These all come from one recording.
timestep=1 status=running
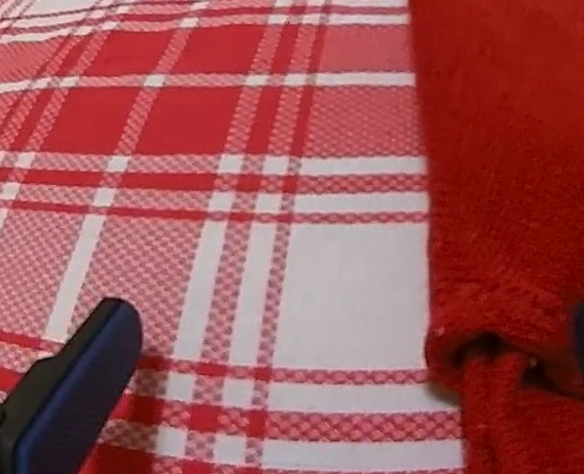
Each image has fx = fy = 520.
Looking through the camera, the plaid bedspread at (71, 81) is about 19 centimetres away.
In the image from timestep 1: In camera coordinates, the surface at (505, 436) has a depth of 9 centimetres.
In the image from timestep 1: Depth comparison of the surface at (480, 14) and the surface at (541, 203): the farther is the surface at (480, 14).
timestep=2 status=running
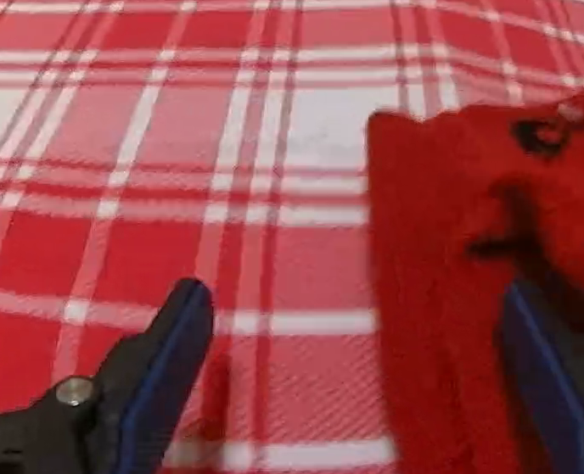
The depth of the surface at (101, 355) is 15 centimetres.
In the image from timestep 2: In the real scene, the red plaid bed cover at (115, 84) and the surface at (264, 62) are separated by 7 centimetres, point to point.
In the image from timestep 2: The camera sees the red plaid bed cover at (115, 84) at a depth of 21 centimetres.
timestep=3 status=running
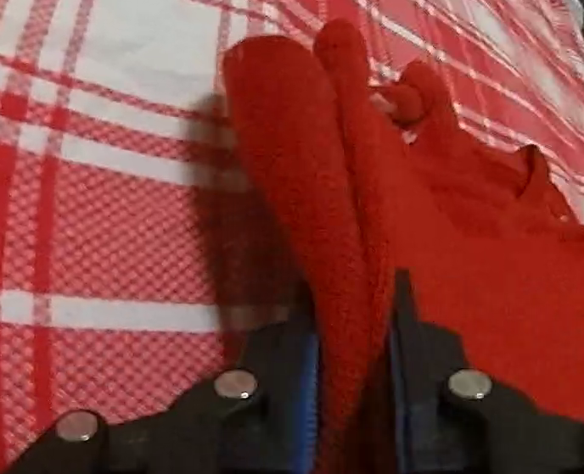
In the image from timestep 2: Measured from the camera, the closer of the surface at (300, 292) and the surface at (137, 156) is the surface at (300, 292).
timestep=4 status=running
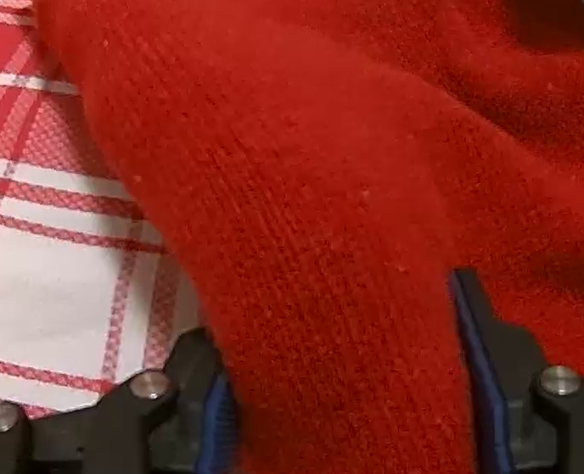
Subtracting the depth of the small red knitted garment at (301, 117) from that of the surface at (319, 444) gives -2 centimetres.
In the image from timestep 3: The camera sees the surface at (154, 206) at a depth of 13 centimetres.
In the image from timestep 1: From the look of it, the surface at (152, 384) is 12 centimetres from the camera.
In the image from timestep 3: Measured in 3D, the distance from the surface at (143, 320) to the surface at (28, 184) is 4 centimetres.
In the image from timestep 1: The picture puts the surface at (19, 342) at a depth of 13 centimetres.
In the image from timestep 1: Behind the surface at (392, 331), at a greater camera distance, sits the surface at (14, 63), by 8 centimetres.
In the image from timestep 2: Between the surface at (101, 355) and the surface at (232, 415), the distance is 4 centimetres.
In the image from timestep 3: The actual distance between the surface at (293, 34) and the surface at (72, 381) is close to 15 centimetres.
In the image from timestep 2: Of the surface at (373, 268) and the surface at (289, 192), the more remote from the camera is the surface at (289, 192).
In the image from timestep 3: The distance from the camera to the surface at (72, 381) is 10 centimetres.
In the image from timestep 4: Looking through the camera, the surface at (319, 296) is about 9 centimetres away.
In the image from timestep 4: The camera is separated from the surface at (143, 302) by 14 centimetres.
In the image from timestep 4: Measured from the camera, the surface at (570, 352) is 13 centimetres away.
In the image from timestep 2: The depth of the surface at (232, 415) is 14 centimetres.
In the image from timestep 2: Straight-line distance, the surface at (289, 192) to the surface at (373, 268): 4 centimetres.
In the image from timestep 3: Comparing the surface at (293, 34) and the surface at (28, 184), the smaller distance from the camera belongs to the surface at (28, 184).
